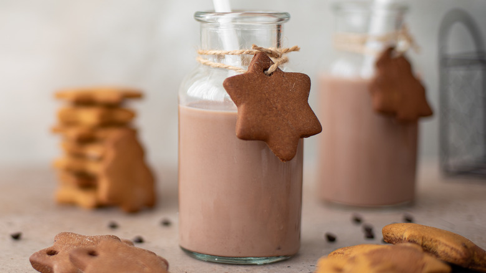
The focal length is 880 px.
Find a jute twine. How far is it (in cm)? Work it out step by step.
Position in the image: (254, 50)
Endpoints: (197, 59), (299, 49)
Apparent span = √((299 − 197)² + (59 − 49)²) = 102 px
Real span ≈ 5.6 cm
Depth = focal length × real span ÷ apparent span = 880 × 5.6 ÷ 102 = 48.3 cm
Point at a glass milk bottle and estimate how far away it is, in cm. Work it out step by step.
Position in the image: (229, 165)
Endpoints: (220, 14), (240, 262)
Apparent span = √((240 − 220)² + (262 − 14)²) = 249 px
Real span ≈ 13.7 cm
Depth = focal length × real span ÷ apparent span = 880 × 13.7 ÷ 249 = 48.4 cm
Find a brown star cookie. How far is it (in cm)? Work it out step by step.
Position in the image: (273, 107)
Endpoints: (248, 67), (298, 142)
Apparent span = √((298 − 248)² + (142 − 67)²) = 90 px
Real span ≈ 4.7 cm
Depth = focal length × real span ÷ apparent span = 880 × 4.7 ÷ 90 = 46.0 cm
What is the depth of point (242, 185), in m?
0.476
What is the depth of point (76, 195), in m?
0.630
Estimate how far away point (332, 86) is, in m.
0.618
